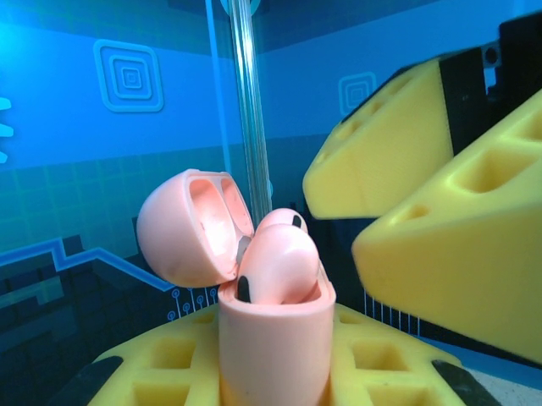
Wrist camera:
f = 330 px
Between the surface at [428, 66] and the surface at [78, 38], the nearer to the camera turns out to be the surface at [428, 66].
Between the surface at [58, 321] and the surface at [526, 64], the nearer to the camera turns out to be the surface at [526, 64].
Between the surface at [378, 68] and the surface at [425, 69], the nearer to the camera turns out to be the surface at [425, 69].
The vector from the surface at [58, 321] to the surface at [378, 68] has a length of 0.672 meters.
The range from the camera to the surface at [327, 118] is 0.675 meters.
